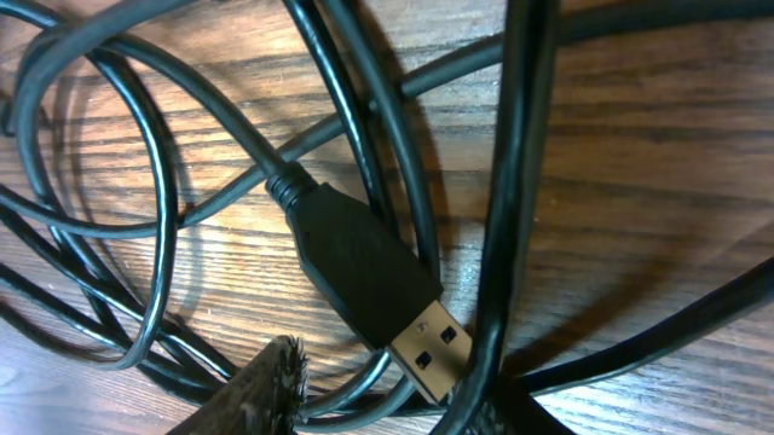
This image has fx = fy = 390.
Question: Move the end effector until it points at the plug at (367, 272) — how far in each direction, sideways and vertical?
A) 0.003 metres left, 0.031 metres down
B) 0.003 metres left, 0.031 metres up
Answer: B

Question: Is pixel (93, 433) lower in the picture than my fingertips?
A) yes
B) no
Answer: A

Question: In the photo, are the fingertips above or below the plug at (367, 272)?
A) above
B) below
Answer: B

